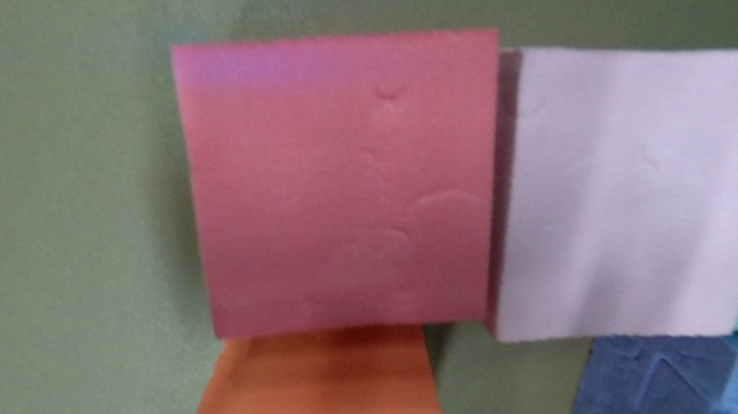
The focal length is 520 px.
Operator: If you listed the objects in the order a Hebrew reader scans a line, which comes last, the light blue block at (690,411) or the deep pink block at (342,151)?
Robot: the deep pink block
Operator: If motion from the light blue block at (690,411)'s position to the deep pink block at (342,151)'s position continued one more equal step, would it end up to the right or left of the deep pink block at (342,151)?
Robot: left
